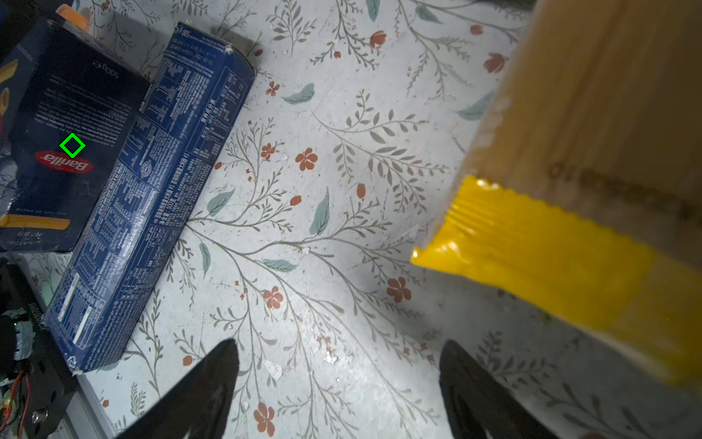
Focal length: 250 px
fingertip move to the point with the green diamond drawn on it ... 24.1 centimetres left / 4.2 centimetres up / 15.8 centimetres forward
